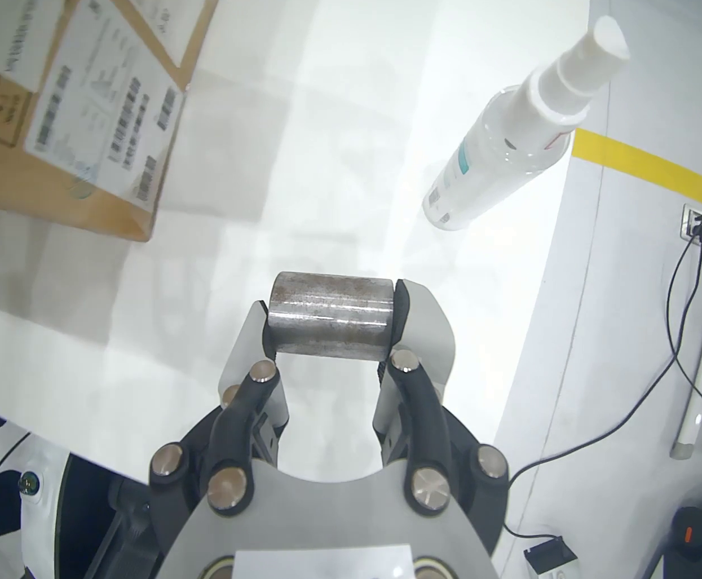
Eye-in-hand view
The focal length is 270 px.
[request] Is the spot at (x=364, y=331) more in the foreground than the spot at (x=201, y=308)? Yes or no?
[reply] yes
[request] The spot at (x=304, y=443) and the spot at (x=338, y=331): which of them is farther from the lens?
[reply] The spot at (x=304, y=443) is farther.
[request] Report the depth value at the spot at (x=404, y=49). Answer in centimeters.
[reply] The depth is 21.3 cm.
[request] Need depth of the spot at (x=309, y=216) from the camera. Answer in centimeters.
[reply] Somewhere near 21.1 cm.
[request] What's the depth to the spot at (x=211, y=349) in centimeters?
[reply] Estimated at 20.9 cm.
